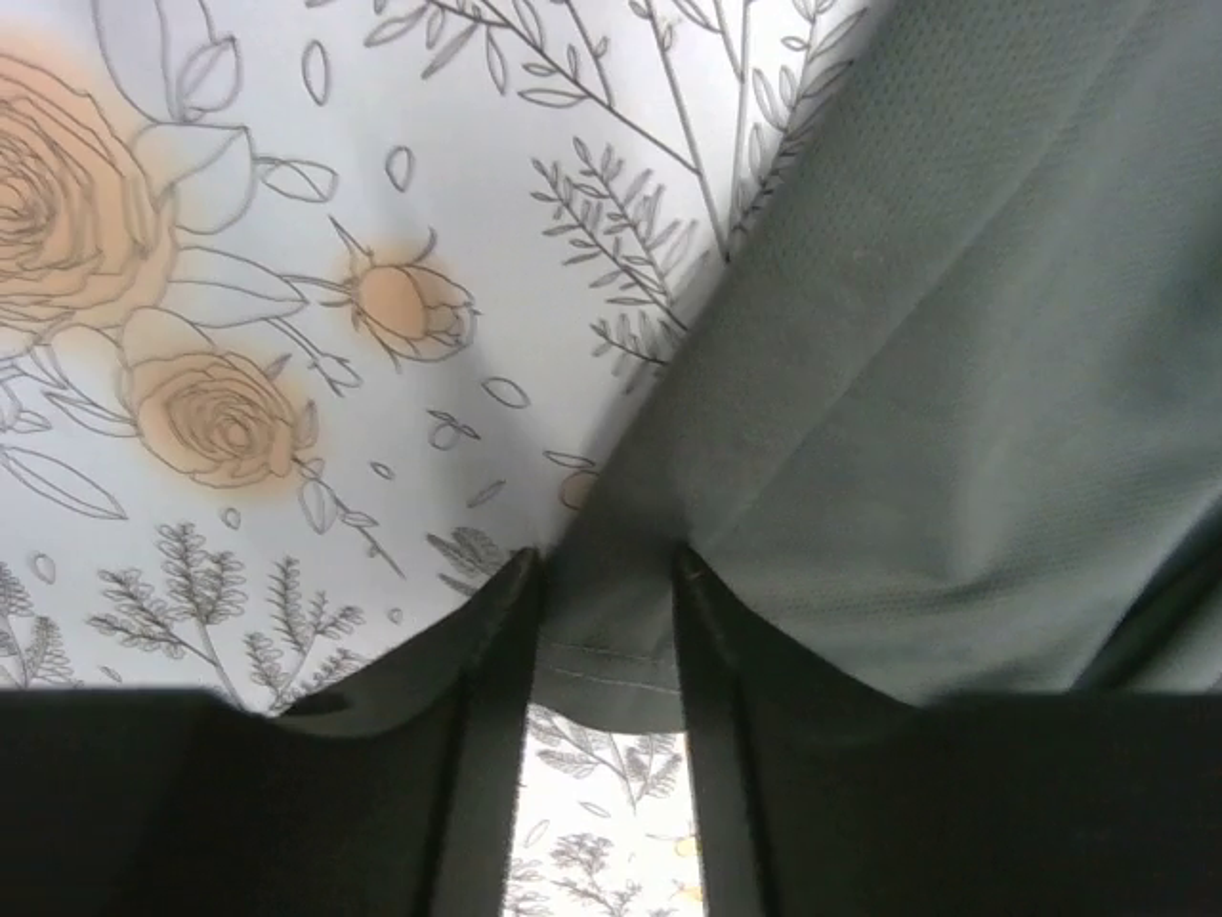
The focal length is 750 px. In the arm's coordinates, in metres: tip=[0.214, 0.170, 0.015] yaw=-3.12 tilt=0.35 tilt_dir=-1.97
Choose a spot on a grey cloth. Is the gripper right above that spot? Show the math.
Grey cloth: at (930, 430)
Where the gripper would land: (604, 563)
Gap right in the image ≈ 0.058 m
Gap up in the image ≈ 0.031 m
Image right, in the arm's axes = (cos(yaw), sin(yaw)) = (cos(-3.12), sin(-3.12)) = (-1.000, -0.022)
Image up, in the arm's axes = (-sin(yaw), cos(yaw)) = (0.022, -1.000)
Move = gap right × image right + gap up × image up = 0.058 × (-1.000, -0.022) + 0.031 × (0.022, -1.000) = (-0.057, -0.032) m
Goal = tip + move = (0.214, 0.170) + (-0.057, -0.032) = (0.157, 0.138) m
Distance to move = √((-0.057)² + (-0.032)²) = 0.065 m
Lined up (within 0.02 m)? 0.065 ≥ 0.02, so no
